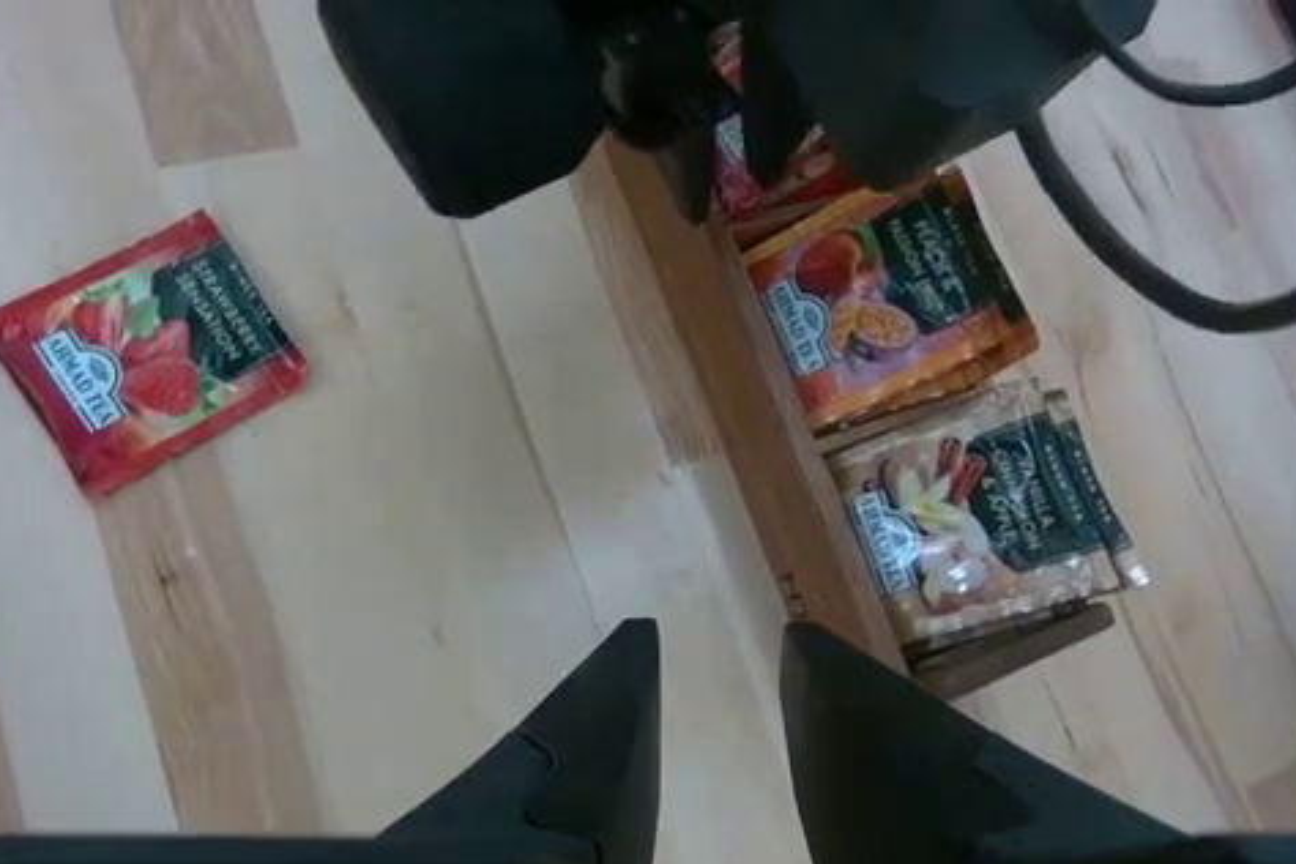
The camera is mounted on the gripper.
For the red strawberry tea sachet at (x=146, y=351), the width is 0.073 m.
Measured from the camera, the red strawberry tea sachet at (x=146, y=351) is 0.270 m away.
